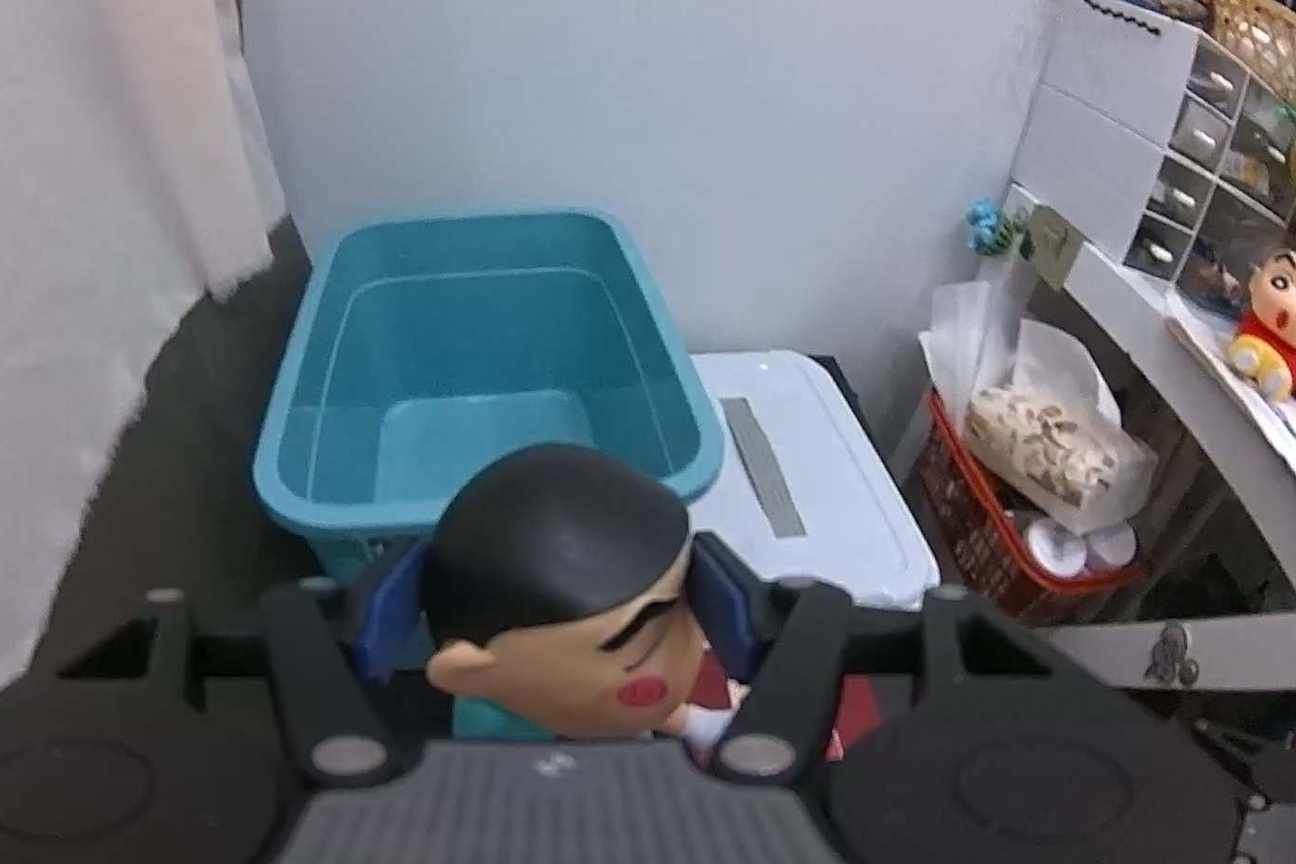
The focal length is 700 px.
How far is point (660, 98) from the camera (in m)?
0.471
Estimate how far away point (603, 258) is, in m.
0.461
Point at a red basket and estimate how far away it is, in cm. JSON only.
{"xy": [991, 556], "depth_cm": 41.2}
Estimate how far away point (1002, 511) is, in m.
0.398
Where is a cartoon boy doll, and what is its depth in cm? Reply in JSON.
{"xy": [552, 582], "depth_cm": 12.3}
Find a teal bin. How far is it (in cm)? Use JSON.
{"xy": [443, 348], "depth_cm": 51.1}
